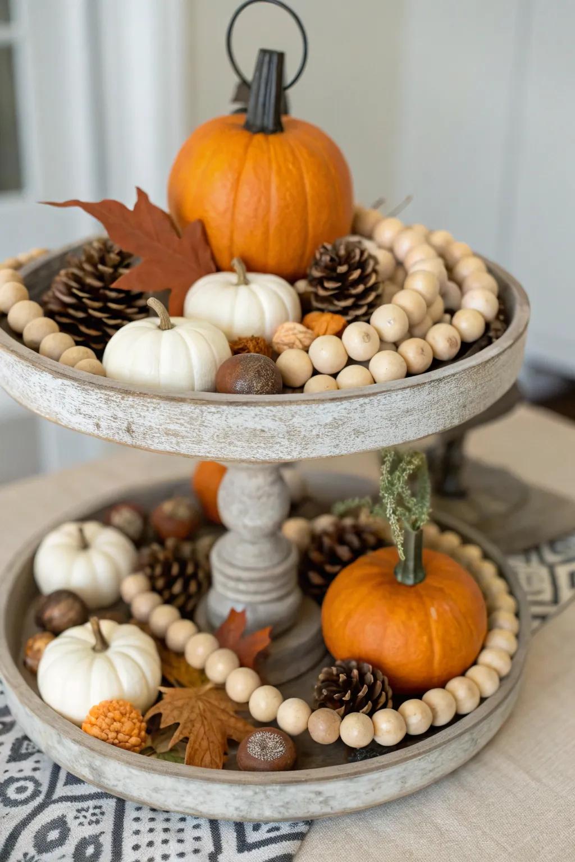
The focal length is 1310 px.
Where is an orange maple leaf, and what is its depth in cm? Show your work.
Pixel: (154, 247)
Edge pixels: (43, 202), (196, 279)
Apparent span = sqrt((196 - 43)^2 + (279 - 202)^2) = 171 px
True span: about 10.7 cm
Distance from the camera = focal length * true span / apparent span = 1310 * 10.7 / 171 = 82.0 cm
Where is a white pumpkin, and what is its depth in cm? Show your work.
Pixel: (167, 353)
Edge pixels: (105, 352), (231, 353)
Apparent span = sqrt((231 - 105)^2 + (353 - 352)^2) = 126 px
True span: about 7.1 cm
Distance from the camera = focal length * true span / apparent span = 1310 * 7.1 / 126 = 73.8 cm
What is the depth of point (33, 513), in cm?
104.5
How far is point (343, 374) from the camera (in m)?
0.736
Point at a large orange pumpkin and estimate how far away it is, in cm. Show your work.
Pixel: (263, 184)
Edge pixels: (228, 115), (304, 273)
Apparent span = sqrt((304 - 228)^2 + (273 - 115)^2) = 175 px
True span: about 11.1 cm
Distance from the camera = focal length * true span / apparent span = 1310 * 11.1 / 175 = 83.1 cm
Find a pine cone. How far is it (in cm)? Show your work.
Pixel: (94, 296)
Edge pixels: (81, 345), (107, 239)
Apparent span = sqrt((107 - 81)^2 + (345 - 239)^2) = 109 px
True span: about 6.9 cm
Distance from the camera = focal length * true span / apparent span = 1310 * 6.9 / 109 = 82.9 cm
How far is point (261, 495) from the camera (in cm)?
83.7
